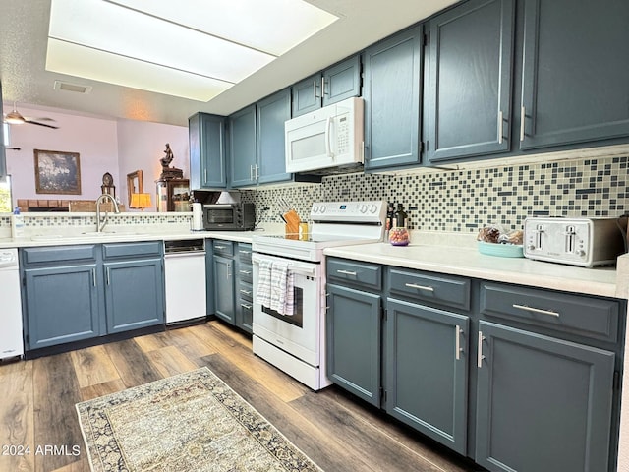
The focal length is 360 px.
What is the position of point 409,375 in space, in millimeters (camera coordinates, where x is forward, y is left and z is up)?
(1677, -444, -651)

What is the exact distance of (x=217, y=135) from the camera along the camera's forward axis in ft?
12.5

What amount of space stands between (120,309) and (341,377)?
2.05 meters

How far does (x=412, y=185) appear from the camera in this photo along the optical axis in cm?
239

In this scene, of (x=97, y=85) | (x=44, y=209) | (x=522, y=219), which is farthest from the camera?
(x=44, y=209)

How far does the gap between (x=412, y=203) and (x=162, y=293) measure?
7.59 ft

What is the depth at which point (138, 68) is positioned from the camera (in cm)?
272

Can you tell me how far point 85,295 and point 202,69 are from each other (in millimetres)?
2002

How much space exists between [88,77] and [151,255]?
1.47 m

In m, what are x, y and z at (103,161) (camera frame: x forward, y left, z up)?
(8.81, 5.18, 1.82)

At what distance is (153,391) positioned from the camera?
7.07 feet

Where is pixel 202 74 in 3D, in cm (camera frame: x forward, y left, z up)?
(280, 87, 126)

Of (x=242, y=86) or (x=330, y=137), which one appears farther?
(x=242, y=86)

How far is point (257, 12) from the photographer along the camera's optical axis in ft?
6.59

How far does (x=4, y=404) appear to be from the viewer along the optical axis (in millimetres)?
2033

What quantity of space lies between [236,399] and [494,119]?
199cm

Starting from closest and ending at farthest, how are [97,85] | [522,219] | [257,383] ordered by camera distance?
1. [522,219]
2. [257,383]
3. [97,85]

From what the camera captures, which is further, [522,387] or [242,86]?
[242,86]

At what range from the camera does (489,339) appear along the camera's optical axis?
137cm

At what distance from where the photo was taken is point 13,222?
9.69ft

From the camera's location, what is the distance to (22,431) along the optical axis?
70.6 inches

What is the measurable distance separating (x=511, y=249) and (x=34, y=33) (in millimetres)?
2766
